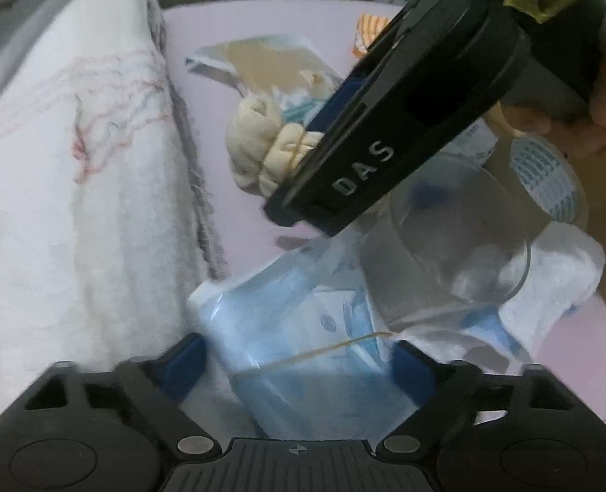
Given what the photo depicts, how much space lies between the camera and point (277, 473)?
52mm

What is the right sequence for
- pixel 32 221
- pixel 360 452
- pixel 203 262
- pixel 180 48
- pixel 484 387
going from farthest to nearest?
pixel 180 48, pixel 203 262, pixel 32 221, pixel 484 387, pixel 360 452

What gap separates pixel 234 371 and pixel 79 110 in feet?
0.505

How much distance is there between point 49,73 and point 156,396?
212mm

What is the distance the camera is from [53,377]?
2.85 inches

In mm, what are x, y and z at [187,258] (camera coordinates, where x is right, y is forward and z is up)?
(-51, 149, -5)

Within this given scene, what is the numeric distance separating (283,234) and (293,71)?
129 millimetres

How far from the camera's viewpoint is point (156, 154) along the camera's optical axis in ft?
0.514

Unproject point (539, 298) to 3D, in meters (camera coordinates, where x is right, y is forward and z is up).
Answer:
(0.123, 0.148, -0.026)

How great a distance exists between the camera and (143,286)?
0.402ft

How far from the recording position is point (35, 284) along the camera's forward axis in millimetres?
105

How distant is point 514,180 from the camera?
0.663 feet

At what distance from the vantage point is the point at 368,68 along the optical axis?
0.150 meters

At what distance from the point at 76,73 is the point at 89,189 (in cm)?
9.5

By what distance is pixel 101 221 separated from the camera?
127mm

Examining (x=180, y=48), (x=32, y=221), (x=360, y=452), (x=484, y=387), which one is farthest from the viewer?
(x=180, y=48)

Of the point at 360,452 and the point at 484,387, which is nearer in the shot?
the point at 360,452

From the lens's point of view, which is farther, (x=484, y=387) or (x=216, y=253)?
(x=216, y=253)

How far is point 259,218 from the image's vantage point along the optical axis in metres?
0.213

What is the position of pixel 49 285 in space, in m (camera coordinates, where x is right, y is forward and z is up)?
(-0.097, 0.107, -0.014)

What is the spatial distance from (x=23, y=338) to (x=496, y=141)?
25.4 centimetres

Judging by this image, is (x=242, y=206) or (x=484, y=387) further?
(x=242, y=206)
